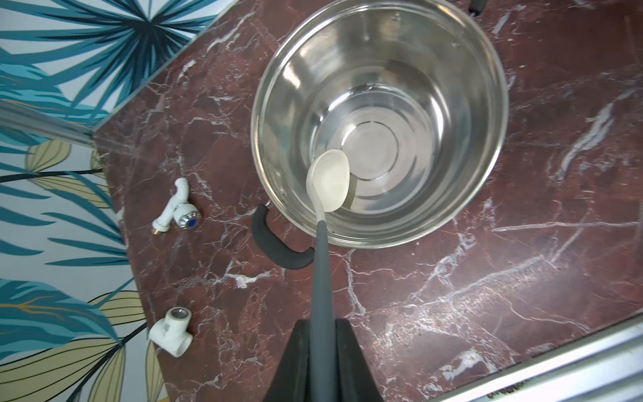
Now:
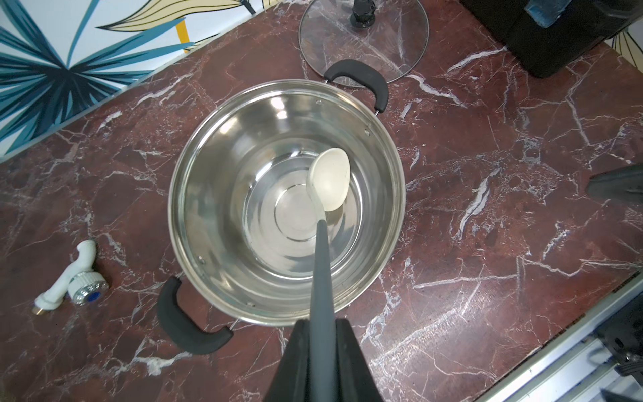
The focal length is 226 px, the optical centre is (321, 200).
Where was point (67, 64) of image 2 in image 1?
[149, 16]
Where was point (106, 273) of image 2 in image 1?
[198, 205]
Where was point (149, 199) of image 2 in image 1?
[226, 142]
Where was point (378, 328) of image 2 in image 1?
[448, 268]
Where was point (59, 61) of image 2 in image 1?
[142, 13]
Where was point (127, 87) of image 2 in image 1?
[196, 36]
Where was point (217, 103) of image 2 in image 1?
[280, 41]
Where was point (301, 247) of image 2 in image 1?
[368, 186]
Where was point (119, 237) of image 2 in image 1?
[204, 176]
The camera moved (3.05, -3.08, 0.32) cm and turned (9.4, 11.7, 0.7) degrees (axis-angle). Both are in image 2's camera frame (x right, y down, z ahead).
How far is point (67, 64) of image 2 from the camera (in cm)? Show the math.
In image 1: (149, 16)
Lens distortion: small, but non-square pixels can throw off triangulation
Estimated depth ≈ 39.7 cm
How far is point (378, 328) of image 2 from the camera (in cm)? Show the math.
In image 1: (448, 268)
Lens distortion: small, but non-square pixels can throw off triangulation
Estimated depth ≈ 31.3 cm
